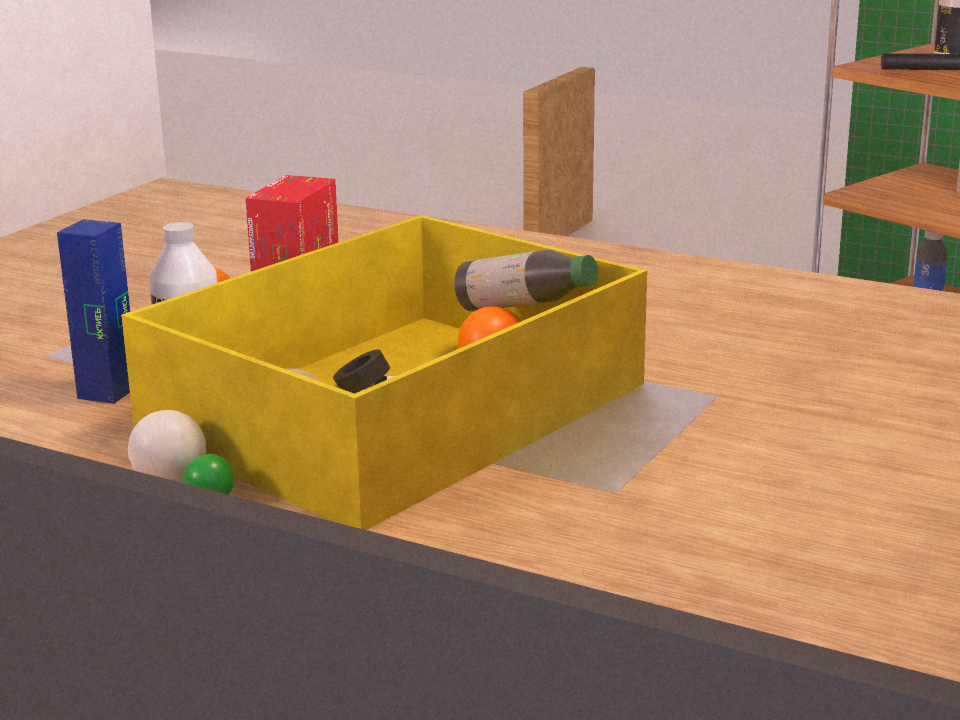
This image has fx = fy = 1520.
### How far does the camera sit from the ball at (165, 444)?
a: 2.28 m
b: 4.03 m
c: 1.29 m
c: 1.29 m

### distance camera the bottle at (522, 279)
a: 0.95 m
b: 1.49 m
b: 1.49 m

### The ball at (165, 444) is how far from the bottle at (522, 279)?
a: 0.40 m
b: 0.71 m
a: 0.40 m

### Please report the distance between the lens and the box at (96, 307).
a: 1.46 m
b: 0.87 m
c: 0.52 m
a: 1.46 m

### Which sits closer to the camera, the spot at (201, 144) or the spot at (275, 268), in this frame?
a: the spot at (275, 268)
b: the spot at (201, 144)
a: the spot at (275, 268)

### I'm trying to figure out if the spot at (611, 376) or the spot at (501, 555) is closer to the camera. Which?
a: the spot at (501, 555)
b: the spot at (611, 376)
a: the spot at (501, 555)

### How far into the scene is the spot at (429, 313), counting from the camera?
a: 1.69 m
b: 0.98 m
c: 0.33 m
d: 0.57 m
a: 1.69 m

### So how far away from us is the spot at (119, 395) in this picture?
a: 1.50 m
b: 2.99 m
a: 1.50 m

